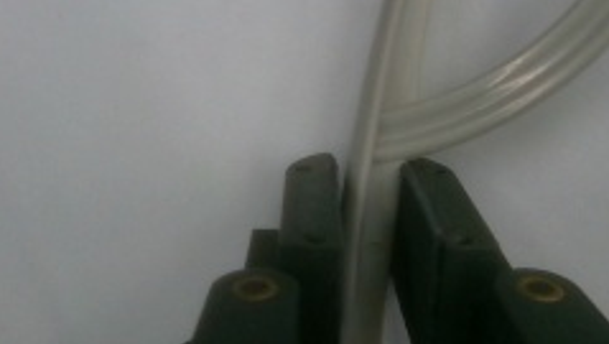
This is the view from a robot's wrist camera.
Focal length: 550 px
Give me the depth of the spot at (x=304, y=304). 7.4 centimeters
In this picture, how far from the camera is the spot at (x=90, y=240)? 11.0 centimeters
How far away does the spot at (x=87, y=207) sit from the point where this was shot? 11.1 centimeters
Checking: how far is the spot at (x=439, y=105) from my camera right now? 8.7 centimeters
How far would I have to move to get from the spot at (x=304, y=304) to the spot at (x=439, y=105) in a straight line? 3.8 centimeters
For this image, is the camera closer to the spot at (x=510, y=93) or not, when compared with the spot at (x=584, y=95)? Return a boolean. true
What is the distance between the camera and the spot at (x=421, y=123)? 8.8 centimeters
